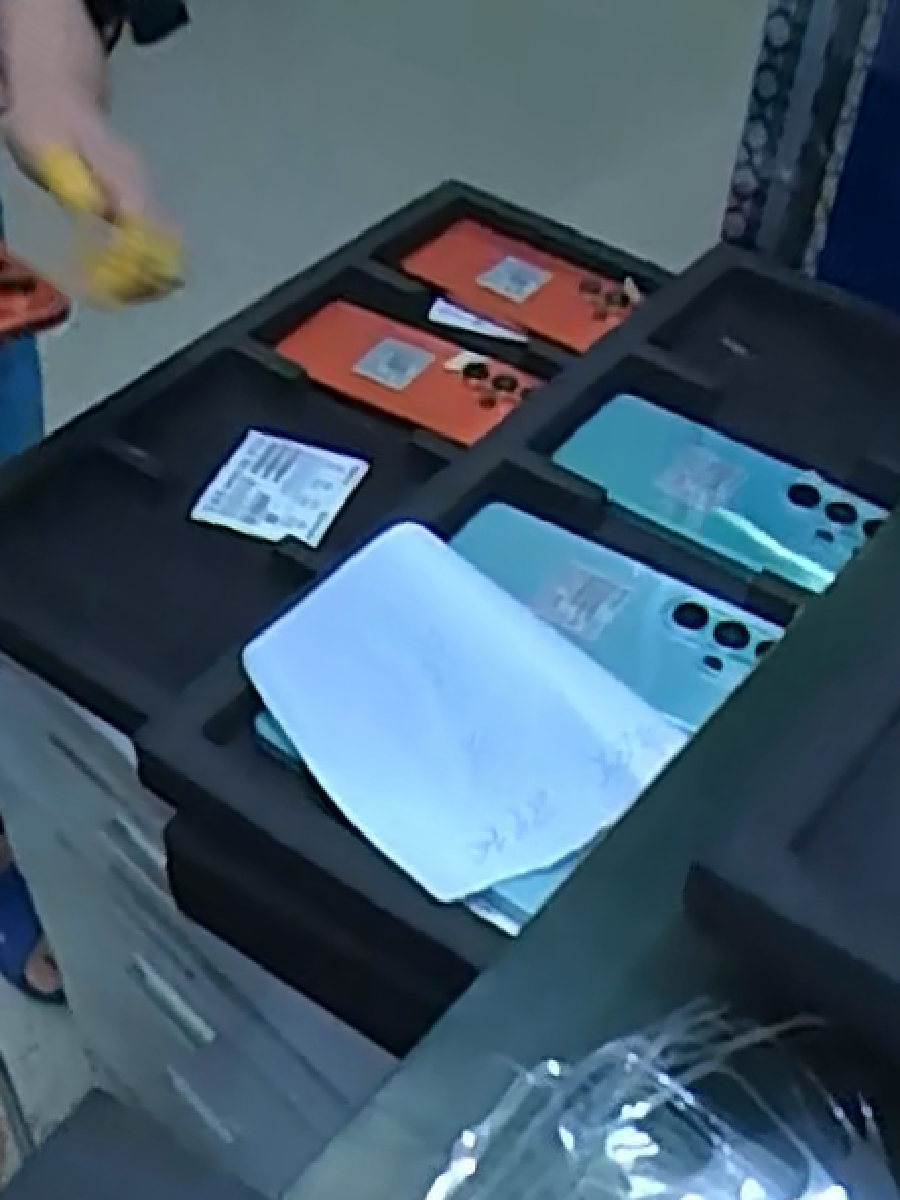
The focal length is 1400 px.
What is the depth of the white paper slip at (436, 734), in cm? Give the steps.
Endpoints: (314, 586), (596, 839)
True span ≈ 15.5 cm
Apparent span = √((596 − 314)² + (839 − 586)²) = 379 px
Depth = focal length × true span / apparent span = 1400 × 15.5 / 379 = 57.3 cm
